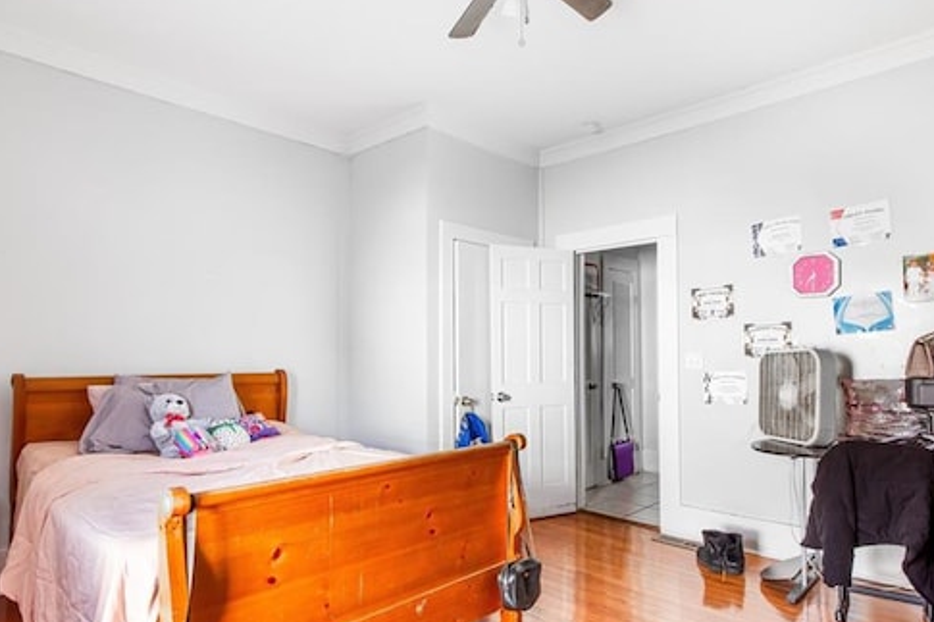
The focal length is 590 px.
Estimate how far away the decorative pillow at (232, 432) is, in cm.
313.5
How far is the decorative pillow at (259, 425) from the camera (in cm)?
336.3
